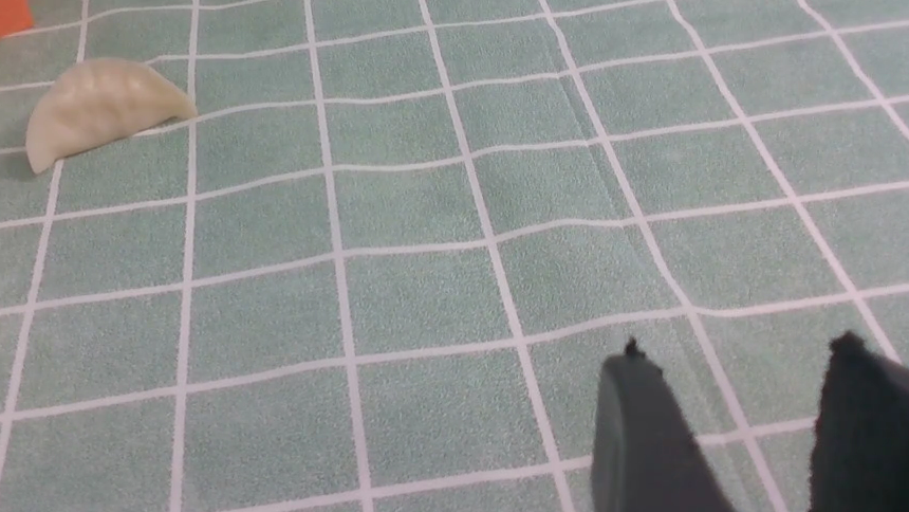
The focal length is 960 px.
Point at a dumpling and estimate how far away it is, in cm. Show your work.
Location: (109, 99)
Opposite edges: (27, 129), (166, 79)
Size in the image = sqrt((166 - 27)^2 + (129 - 79)^2) = 148 px
Actual size ≈ 5.1 cm
Depth = focal length * actual size / size in the image = 960 * 5.1 / 148 = 33.1 cm
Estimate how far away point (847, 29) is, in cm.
35.5
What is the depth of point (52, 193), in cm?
33.4
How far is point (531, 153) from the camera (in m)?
0.323
